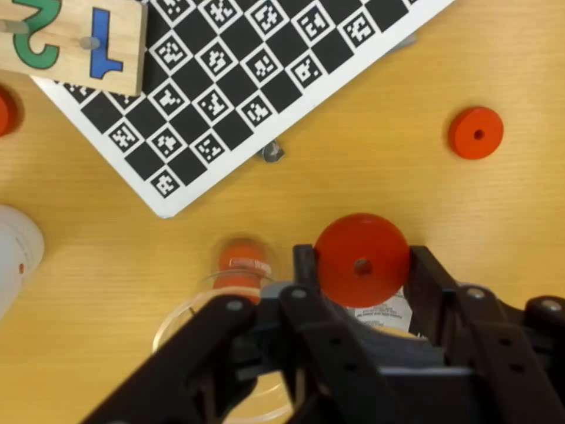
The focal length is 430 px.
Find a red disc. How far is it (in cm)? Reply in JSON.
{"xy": [361, 245], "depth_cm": 17.0}
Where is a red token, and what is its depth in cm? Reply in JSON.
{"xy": [477, 130], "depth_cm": 30.0}
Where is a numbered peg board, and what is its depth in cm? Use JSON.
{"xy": [45, 53], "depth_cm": 25.5}
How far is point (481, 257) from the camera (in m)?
0.349
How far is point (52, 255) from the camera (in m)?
0.330
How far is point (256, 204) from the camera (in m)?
0.323
